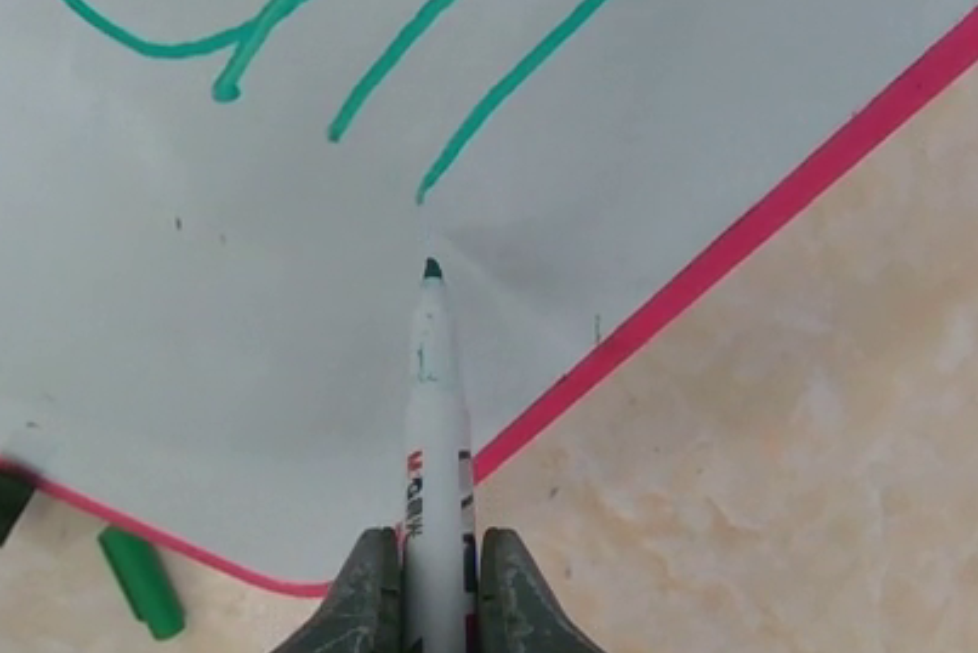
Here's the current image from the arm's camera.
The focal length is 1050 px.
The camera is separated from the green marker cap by 13 inches.
